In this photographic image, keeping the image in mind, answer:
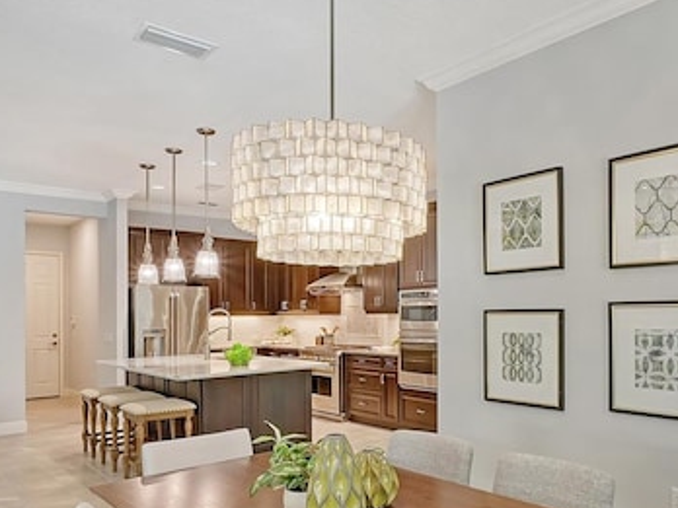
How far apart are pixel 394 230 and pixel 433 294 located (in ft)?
13.0

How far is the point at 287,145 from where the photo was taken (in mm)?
2018

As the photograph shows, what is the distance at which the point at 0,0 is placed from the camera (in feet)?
10.3

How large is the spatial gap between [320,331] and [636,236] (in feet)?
22.4

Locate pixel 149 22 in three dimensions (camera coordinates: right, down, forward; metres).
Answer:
(-0.90, -1.14, 3.23)

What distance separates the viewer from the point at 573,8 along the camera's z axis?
110 inches

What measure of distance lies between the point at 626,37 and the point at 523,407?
77.2 inches

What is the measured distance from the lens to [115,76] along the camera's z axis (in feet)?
13.1

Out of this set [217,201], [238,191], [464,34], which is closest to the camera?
[238,191]

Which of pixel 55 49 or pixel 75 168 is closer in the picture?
pixel 55 49

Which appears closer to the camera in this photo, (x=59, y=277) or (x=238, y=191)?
(x=238, y=191)

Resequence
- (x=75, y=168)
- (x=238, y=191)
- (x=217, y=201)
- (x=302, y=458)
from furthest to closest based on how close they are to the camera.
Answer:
(x=217, y=201), (x=75, y=168), (x=238, y=191), (x=302, y=458)

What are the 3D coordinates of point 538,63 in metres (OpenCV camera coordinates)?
(1.10, -1.04, 3.12)

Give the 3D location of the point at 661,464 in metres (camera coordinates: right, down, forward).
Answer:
(1.47, 0.96, 2.36)

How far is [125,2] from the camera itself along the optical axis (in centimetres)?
307

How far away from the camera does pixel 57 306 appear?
994 cm

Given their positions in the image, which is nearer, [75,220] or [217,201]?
[217,201]

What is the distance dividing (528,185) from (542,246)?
0.35 metres

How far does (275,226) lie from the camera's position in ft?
6.97

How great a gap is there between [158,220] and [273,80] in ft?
17.3

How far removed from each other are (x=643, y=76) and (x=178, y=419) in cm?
434

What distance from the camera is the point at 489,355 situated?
3.25 metres

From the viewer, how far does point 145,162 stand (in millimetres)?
6113
